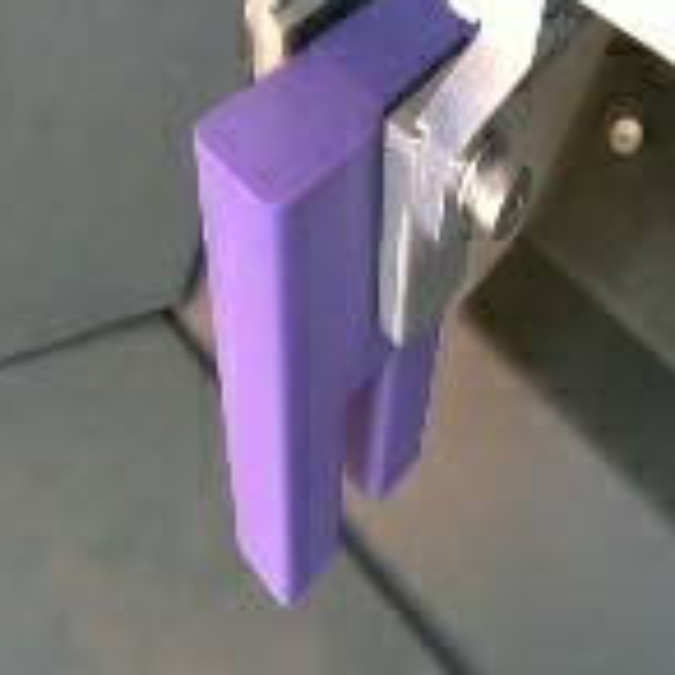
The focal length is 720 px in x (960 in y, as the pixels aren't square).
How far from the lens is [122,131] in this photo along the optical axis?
38.4 centimetres

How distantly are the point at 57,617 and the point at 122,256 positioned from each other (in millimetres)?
152

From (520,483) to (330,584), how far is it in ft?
0.34

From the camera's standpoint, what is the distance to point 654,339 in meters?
0.28

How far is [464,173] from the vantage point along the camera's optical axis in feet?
0.36

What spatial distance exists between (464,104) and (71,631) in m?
0.33

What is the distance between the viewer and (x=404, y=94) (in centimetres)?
12.1

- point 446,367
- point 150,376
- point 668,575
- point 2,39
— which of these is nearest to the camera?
point 668,575

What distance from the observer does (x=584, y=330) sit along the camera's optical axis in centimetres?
28.3

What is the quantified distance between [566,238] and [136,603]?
0.25 m

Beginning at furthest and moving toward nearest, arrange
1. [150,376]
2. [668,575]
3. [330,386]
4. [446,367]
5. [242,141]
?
[150,376]
[446,367]
[668,575]
[330,386]
[242,141]

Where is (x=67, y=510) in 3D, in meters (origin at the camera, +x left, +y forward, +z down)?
(0.148, 0.390, 0.072)

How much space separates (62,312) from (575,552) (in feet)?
0.98

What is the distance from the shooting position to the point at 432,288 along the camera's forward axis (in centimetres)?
13.7

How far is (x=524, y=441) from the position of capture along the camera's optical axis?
0.32 meters

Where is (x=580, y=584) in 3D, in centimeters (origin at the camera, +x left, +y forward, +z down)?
(-10.5, 30.9, 8.1)

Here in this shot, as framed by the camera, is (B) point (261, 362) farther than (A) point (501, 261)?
No

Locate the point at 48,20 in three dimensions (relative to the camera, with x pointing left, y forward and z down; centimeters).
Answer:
(14.3, 36.1, -11.7)

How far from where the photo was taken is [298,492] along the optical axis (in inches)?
5.99

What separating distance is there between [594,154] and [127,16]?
22.8 cm

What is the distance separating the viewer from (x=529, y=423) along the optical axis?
31.6 cm

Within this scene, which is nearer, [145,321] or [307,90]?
[307,90]

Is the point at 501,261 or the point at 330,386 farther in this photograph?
the point at 501,261
